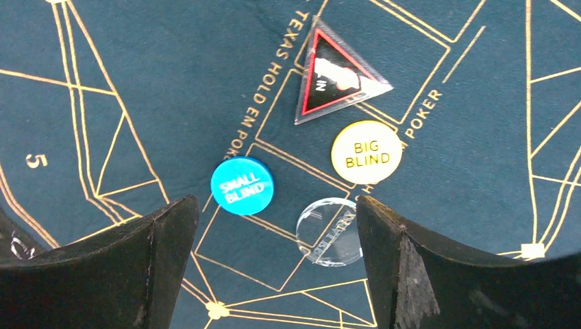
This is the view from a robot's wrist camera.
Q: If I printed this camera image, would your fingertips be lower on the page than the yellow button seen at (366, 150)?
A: yes
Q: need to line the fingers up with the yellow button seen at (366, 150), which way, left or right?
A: right
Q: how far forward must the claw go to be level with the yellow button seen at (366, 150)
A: about 2.7 in
